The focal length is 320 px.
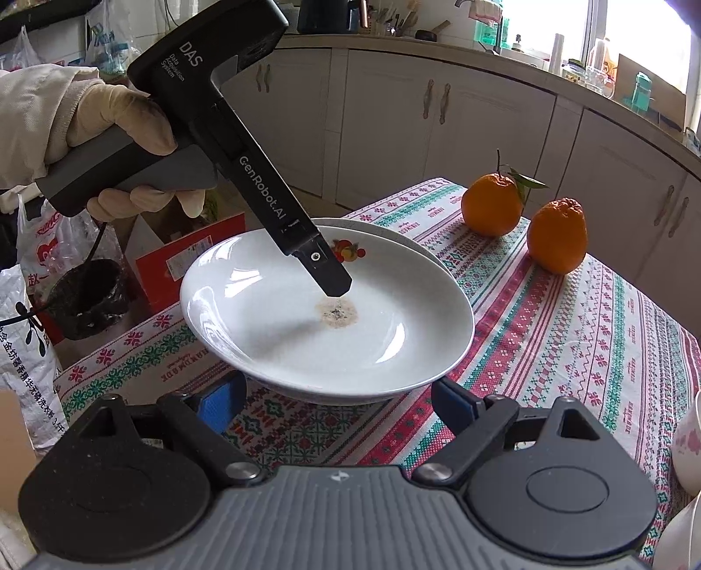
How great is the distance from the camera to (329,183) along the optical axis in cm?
135.6

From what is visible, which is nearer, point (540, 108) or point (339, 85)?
point (540, 108)

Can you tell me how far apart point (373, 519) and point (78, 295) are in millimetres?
1024

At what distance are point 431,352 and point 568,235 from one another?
0.874 ft

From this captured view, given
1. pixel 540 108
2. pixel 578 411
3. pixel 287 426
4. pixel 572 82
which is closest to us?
pixel 578 411

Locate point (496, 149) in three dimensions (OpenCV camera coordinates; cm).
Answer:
(48.9, -47.1, 85.4)

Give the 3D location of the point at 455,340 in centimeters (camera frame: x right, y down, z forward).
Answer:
(6.2, 2.1, 16.6)

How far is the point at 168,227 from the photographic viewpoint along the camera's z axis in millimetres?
927

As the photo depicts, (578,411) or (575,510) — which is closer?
(575,510)

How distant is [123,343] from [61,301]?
0.756m

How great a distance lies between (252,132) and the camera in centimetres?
147.6

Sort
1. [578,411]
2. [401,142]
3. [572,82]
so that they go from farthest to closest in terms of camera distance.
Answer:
[401,142] > [572,82] > [578,411]

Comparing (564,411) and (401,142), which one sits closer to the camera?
(564,411)

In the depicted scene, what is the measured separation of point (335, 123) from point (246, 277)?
118.1cm

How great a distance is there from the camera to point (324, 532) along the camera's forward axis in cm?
4.1

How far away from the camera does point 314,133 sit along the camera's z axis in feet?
4.107

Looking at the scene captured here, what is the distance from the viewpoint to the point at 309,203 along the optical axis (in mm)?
1474

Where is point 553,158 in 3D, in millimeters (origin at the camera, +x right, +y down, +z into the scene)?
(633, -423, 747)

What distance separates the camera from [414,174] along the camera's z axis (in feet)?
3.571

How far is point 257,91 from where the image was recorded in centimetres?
129.7

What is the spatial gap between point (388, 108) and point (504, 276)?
940 millimetres

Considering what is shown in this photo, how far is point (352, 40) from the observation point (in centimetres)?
89.3

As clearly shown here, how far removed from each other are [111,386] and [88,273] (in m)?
0.796
